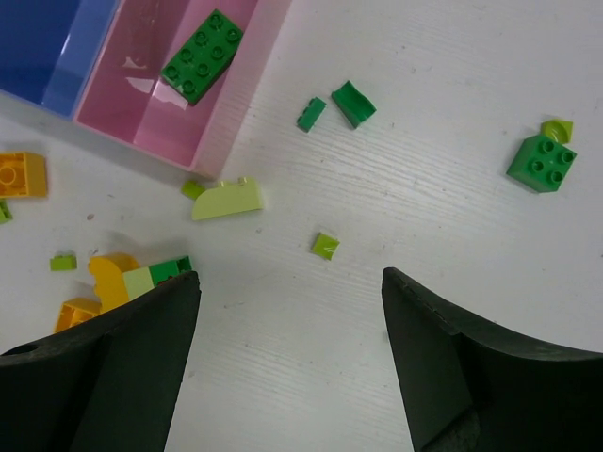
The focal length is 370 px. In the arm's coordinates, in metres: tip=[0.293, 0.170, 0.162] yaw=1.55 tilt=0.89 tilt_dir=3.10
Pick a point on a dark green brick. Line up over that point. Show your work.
Dark green brick: pixel (541, 165)
Going straight down, the gripper lands at: (294, 257)
Gap right in the image ~ 0.180 m
Gap up in the image ~ 0.065 m
Image right, in the arm's axes = (cos(yaw), sin(yaw)) = (cos(1.55), sin(1.55)) = (0.021, 1.000)
Image up, in the arm's axes = (-sin(yaw), cos(yaw)) = (-1.000, 0.021)
Move = gap right * image right + gap up * image up = 0.180 * (0.021, 1.000) + 0.065 * (-1.000, 0.021) = (-0.061, 0.181) m
Target = tip + move = (0.293, 0.170) + (-0.061, 0.181) = (0.232, 0.351) m
Length of the move = sqrt((-0.061)**2 + 0.181**2) = 0.191 m
Already lined up (within 0.02 m)? 0.191 >= 0.02, so no
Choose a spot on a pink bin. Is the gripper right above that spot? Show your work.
Pink bin: pixel (128, 104)
Going straight down, the gripper lands at: (294, 257)
Gap right in the image ~ -0.111 m
Gap up in the image ~ 0.109 m
Image right, in the arm's axes = (cos(yaw), sin(yaw)) = (cos(1.55), sin(1.55)) = (0.021, 1.000)
Image up, in the arm's axes = (-sin(yaw), cos(yaw)) = (-1.000, 0.021)
Move = gap right * image right + gap up * image up = -0.111 * (0.021, 1.000) + 0.109 * (-1.000, 0.021) = (-0.111, -0.109) m
Target = tip + move = (0.293, 0.170) + (-0.111, -0.109) = (0.182, 0.061) m
Length of the move = sqrt((-0.111)**2 + (-0.109)**2) = 0.156 m
Lined up (within 0.02 m)? 0.156 >= 0.02, so no
